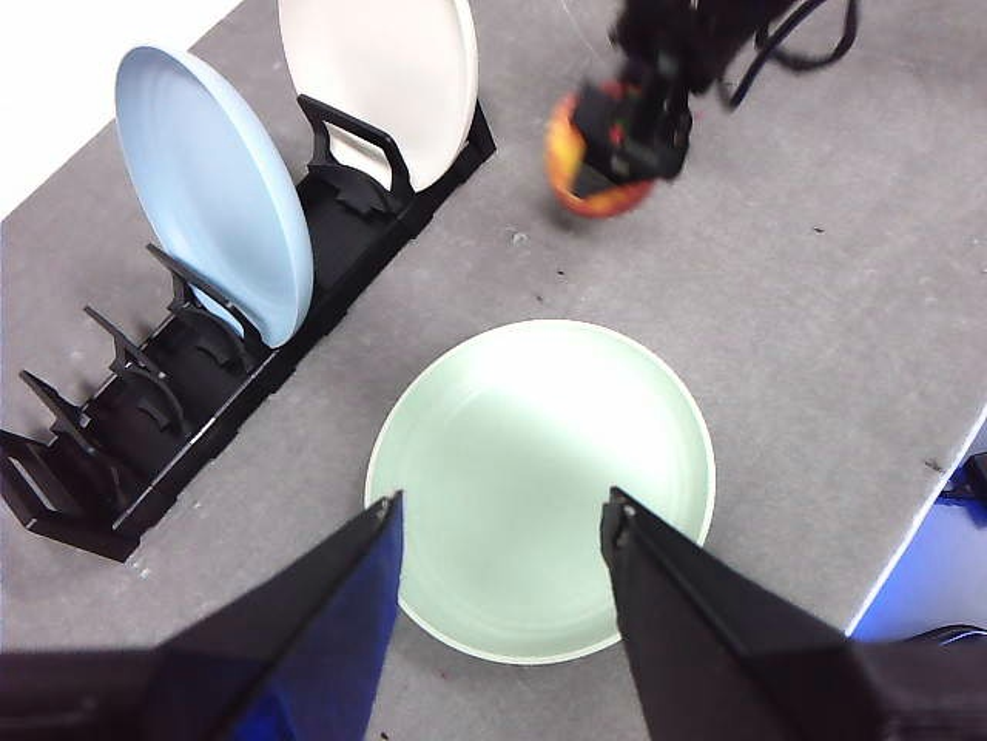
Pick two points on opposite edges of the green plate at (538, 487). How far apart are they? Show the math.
Actual span ≈ 19.9 cm
Edge pixels: (418, 625), (651, 354)
Span in pixels = √((651 - 418)² + (625 - 354)²) = 357 px
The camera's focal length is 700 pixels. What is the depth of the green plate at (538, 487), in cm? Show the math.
Depth = focal length × actual span / span in pixels = 700 × 19.9 / 357 = 39.0 cm
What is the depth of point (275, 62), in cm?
68.4
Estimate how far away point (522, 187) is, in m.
0.53
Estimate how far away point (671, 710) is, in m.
0.10
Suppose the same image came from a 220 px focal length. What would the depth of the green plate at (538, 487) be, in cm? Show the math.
Depth = focal length × actual span / span in pixels = 220 × 19.9 / 357 = 12.3 cm
